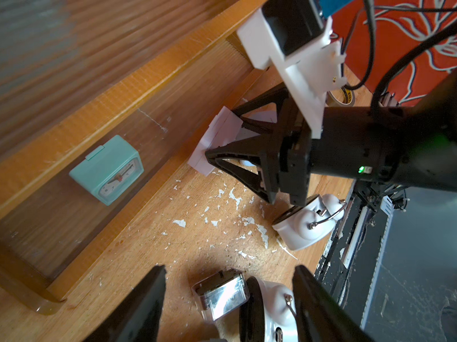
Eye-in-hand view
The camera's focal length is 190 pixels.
(1) How far left/right must the TCP travel to sit in line with the dark cube?
Solution: left: 0.6 centimetres
(2) How far does the TCP still need to travel forward to reach the level of the dark cube?
Solution: 7.0 centimetres
